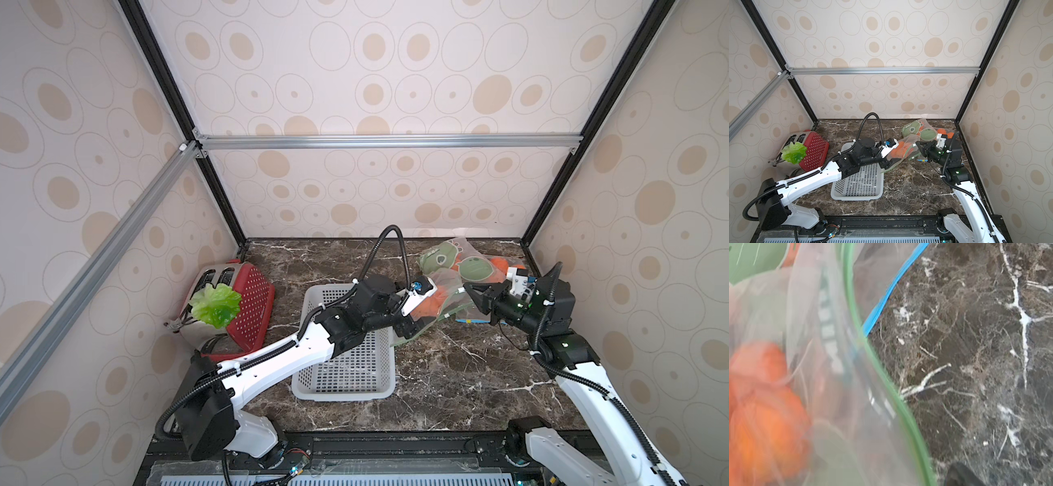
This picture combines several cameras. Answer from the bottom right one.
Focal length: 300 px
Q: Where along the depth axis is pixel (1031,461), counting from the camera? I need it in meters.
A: Close to 0.374 m.
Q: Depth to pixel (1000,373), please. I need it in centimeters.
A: About 42.0 cm.
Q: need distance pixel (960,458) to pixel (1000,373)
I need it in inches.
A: They're about 4.6 in apart.
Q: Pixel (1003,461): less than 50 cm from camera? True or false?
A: True
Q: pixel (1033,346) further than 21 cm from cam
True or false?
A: True
